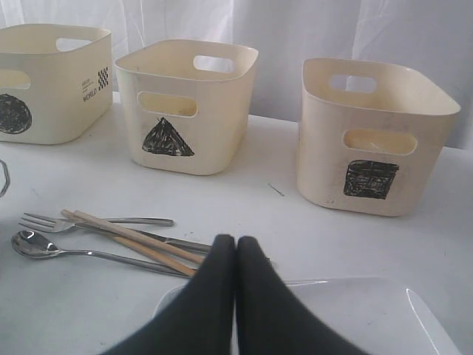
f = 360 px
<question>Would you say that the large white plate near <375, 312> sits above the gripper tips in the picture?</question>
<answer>no</answer>
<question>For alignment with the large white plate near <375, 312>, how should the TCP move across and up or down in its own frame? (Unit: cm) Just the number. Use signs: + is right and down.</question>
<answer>12.8, 17.1</answer>
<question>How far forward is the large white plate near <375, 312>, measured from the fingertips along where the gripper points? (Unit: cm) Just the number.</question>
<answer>16.0</answer>
